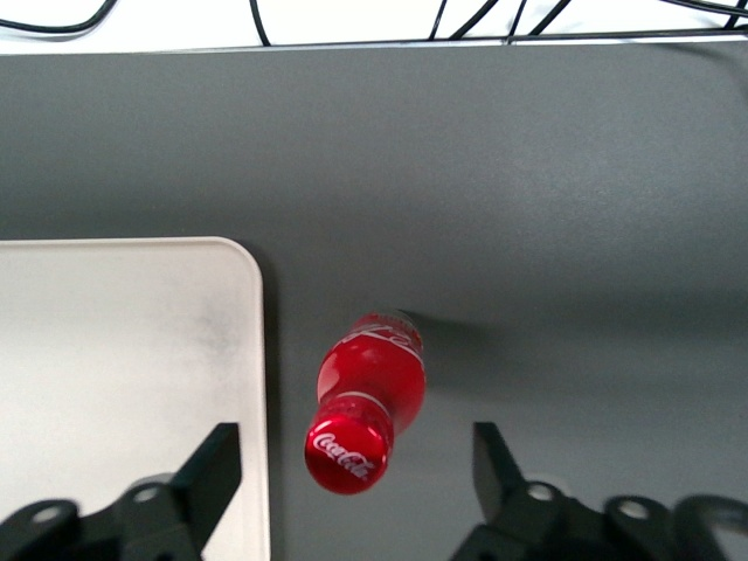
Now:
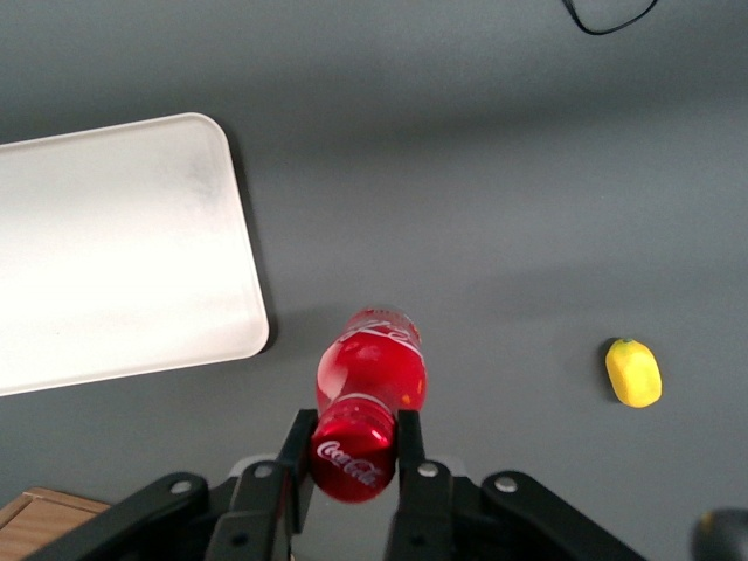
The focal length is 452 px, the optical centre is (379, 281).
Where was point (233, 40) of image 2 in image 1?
[297, 148]
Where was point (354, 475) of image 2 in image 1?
moved
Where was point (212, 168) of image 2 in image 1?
[233, 315]
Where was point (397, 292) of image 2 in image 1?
hidden
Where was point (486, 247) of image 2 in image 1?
[622, 494]
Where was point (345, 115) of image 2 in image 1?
[437, 271]
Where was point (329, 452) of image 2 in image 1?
moved
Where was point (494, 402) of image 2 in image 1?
out of view
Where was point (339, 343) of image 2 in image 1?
moved
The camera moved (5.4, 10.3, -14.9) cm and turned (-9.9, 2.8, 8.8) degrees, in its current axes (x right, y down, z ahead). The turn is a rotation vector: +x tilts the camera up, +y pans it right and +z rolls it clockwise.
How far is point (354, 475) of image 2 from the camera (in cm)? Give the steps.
Match in image 1: it moved, so can't triangulate
Depth by eye ≈ 12.9 cm
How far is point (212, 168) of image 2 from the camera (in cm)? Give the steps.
Match in image 1: (233, 315)
Lens distortion: small
With the camera's turn undone = (233, 315) rotated by (9.9, -2.8, -8.8) degrees = (210, 261)
Disparity in y = 261 - 168 = 93 px
Pixels from centre = 261 - 281 = -20 px
Depth = (focal length * move down - pixels from centre * move ahead) / disparity = (452 * 10.3 - (-20) * (-14.9)) / 93 = (4655.6 - 298) / 93 = 4357.6 / 93 = 46.9 cm
